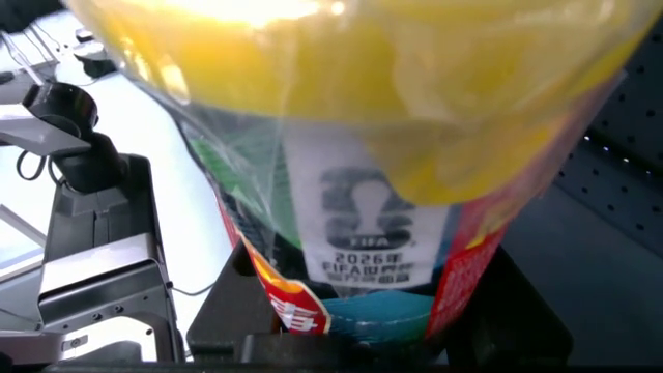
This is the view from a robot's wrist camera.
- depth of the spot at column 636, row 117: 27 cm
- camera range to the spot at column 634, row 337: 25 cm
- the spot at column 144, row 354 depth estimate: 38 cm
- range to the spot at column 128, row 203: 54 cm
